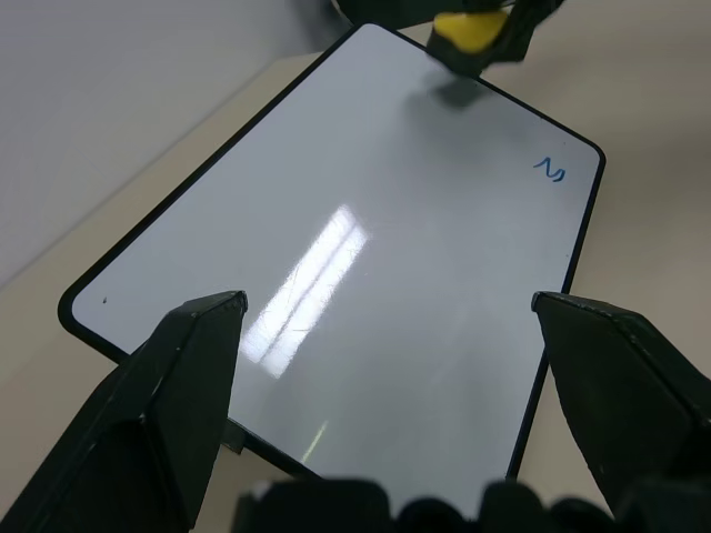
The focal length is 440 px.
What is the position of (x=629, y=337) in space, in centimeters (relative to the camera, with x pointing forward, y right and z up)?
(7.2, 4.5, -1.1)

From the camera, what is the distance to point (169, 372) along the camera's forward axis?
65 millimetres

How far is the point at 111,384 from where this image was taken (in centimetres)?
6.3

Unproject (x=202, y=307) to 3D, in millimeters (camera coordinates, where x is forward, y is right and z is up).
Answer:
(83, -29, -7)

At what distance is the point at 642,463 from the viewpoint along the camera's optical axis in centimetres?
6.6

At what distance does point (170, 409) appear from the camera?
0.210ft

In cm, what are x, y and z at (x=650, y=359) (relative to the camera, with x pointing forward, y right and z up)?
(6.7, 4.6, -1.4)

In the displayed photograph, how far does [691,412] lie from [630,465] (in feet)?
0.049

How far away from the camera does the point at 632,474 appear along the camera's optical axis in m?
0.068

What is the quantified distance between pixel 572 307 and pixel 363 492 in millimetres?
57

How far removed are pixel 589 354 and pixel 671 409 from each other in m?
0.020

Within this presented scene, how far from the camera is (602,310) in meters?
0.080

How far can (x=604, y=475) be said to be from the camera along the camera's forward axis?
0.074 meters

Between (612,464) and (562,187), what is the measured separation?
0.243 m

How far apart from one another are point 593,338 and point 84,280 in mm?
175

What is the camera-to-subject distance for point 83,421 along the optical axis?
0.191 ft

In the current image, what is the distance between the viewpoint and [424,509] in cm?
5.9
